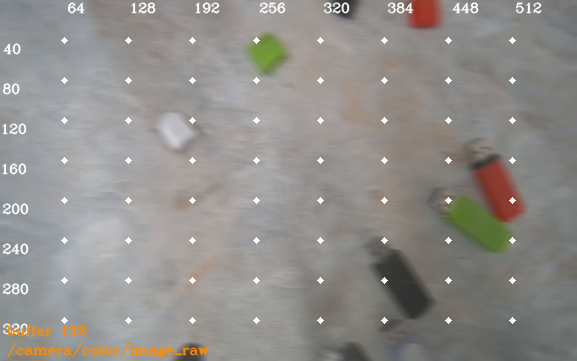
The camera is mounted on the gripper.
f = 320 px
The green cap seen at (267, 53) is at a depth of 200 mm.
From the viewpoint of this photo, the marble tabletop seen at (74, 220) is 182 mm away.
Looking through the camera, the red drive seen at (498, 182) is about 223 mm away.
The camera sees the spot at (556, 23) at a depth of 244 mm.
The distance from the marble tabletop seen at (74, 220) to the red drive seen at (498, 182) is 272 mm.
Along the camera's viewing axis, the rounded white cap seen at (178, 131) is 192 mm out.
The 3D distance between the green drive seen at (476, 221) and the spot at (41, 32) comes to 297 mm.
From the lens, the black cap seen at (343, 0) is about 210 mm away.
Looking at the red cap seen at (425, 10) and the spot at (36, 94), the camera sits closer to the spot at (36, 94).
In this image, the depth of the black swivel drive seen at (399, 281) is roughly 208 mm.
